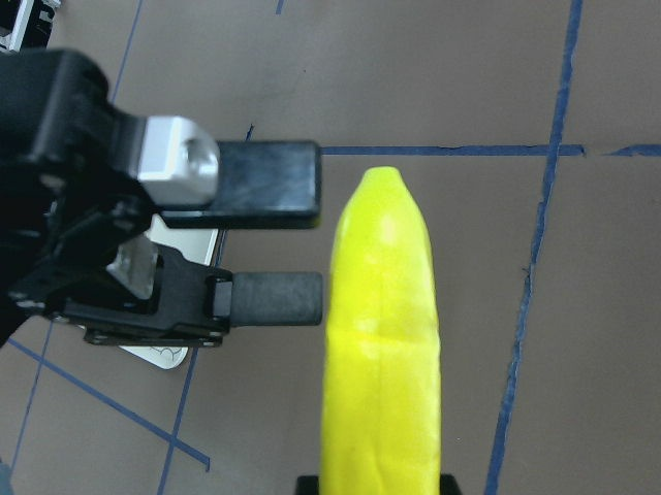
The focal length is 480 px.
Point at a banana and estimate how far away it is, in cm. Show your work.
Position in the image: (382, 375)
Edges: (326, 331), (437, 331)
Size in the image = 437 - 326 = 111 px
Real size ≈ 3.2 cm
Depth = focal length · real size / size in the image = 480 · 3.2 / 111 = 13.8 cm
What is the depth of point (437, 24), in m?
0.52
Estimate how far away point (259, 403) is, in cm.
55.4
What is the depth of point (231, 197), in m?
0.15
